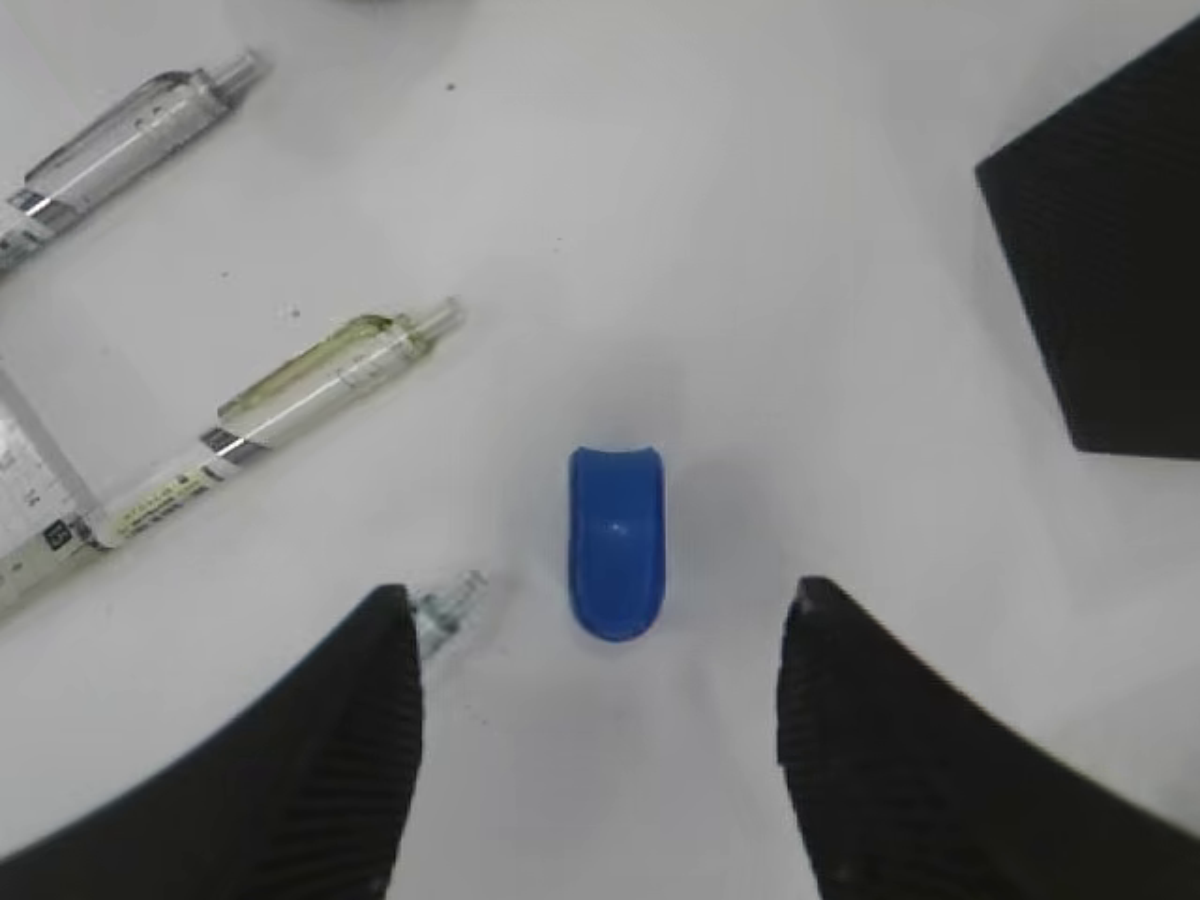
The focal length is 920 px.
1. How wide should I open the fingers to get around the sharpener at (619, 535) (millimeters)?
Just about 19 mm.
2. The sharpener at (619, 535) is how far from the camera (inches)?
7 in or so.
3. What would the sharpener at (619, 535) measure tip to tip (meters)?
That's around 0.04 m.
